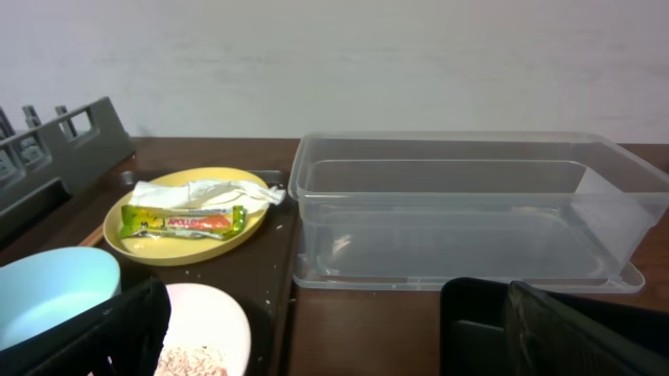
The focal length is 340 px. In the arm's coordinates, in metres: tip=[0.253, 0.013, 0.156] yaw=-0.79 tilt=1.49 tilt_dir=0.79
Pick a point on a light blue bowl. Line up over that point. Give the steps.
Light blue bowl: pixel (64, 280)
Where the gripper would land: below the image
Gap right in the image: about -0.245 m
Gap up in the image: about 0.149 m
Image right, in the arm's axes = (cos(yaw), sin(yaw)) = (cos(-0.79), sin(-0.79)) = (0.704, -0.710)
Image up, in the arm's axes = (-sin(yaw), cos(yaw)) = (0.710, 0.704)
Move = gap right * image right + gap up * image up = -0.245 * (0.704, -0.710) + 0.149 * (0.710, 0.704) = (-0.067, 0.279) m
Target = tip + move = (0.253, 0.013) + (-0.067, 0.279) = (0.186, 0.292) m
Distance to move = sqrt((-0.067)^2 + 0.279^2) = 0.287 m
Lined up to begin with (within 0.02 m)? 0.287 >= 0.02, so no
